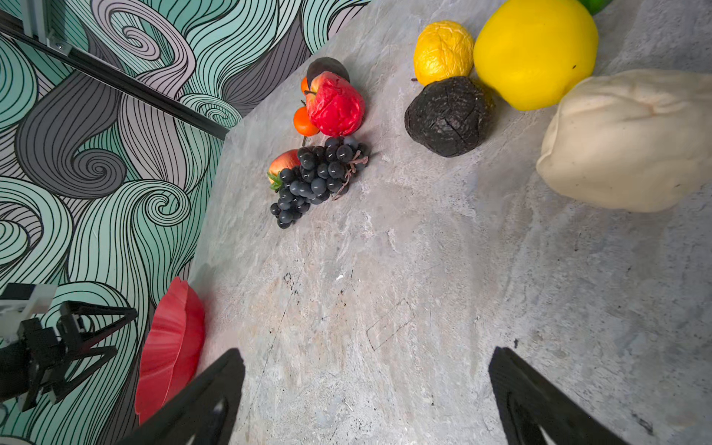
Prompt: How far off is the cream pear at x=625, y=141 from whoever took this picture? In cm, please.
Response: 11 centimetres.

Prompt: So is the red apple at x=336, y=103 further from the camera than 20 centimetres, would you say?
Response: Yes.

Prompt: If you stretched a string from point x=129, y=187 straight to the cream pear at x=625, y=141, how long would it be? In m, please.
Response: 0.89 metres.

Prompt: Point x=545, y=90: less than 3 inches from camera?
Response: No.

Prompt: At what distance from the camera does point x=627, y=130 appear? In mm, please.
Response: 107 millimetres.

